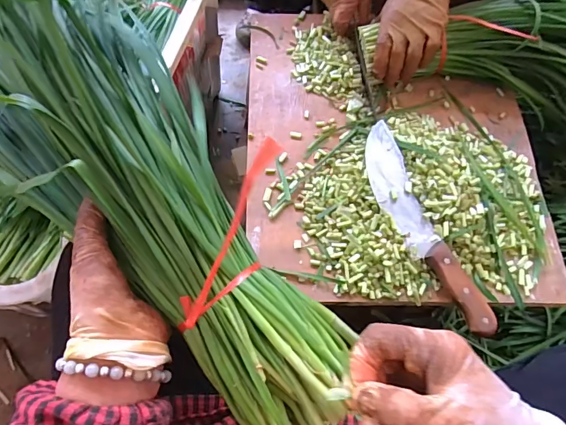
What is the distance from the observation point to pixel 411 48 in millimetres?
609

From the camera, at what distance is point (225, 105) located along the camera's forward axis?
1.015m

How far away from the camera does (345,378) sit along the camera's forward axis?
0.268m

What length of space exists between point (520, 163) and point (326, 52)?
0.336 m

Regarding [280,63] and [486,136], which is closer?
[486,136]

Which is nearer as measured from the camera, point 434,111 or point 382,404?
point 382,404

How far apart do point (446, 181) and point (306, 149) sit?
198 millimetres

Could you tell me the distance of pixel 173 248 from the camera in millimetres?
282

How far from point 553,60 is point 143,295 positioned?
66.2cm

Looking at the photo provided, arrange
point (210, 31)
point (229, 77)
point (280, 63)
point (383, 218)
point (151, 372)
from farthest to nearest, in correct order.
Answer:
point (229, 77), point (210, 31), point (280, 63), point (383, 218), point (151, 372)

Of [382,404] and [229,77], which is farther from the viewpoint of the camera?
[229,77]

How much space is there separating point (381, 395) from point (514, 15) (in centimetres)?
59.8

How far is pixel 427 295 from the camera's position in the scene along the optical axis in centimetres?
53.4

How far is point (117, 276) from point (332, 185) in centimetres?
35.8

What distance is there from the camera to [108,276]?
11.34 inches

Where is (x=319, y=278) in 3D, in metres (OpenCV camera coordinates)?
(0.047, 0.085, 0.541)

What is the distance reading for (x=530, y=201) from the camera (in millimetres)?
582

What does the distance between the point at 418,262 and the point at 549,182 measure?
1.208 feet

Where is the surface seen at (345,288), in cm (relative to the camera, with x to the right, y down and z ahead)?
(7.9, 9.6, 53.1)

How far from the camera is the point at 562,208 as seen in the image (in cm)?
71.0

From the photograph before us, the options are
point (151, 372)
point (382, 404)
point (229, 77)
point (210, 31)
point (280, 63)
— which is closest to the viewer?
point (382, 404)

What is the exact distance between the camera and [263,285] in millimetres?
297

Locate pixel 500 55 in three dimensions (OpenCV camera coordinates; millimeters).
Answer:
(318, -229, 627)
